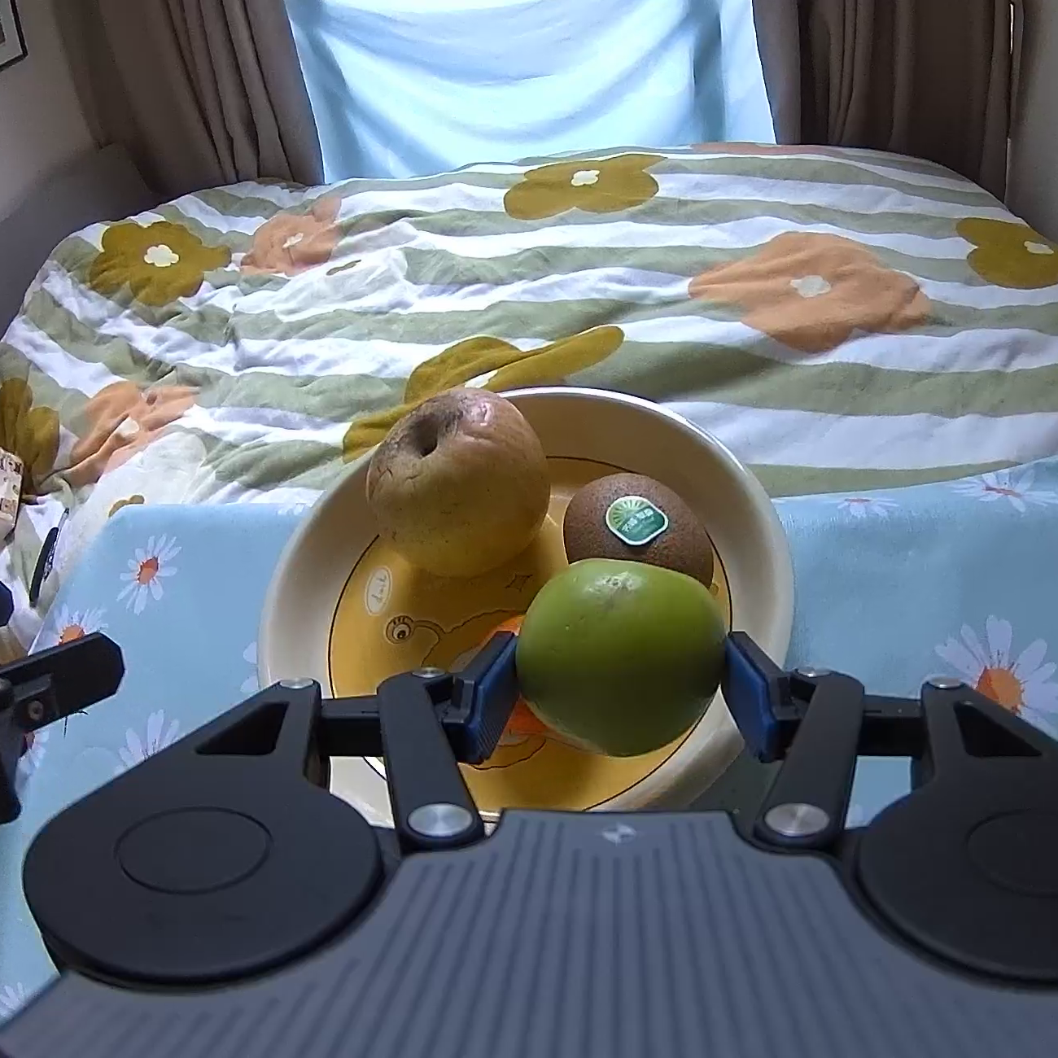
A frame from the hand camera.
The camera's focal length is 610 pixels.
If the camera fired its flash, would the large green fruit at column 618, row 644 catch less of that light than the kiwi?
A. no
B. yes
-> A. no
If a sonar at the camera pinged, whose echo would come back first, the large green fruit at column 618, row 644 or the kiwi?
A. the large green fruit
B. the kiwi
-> A. the large green fruit
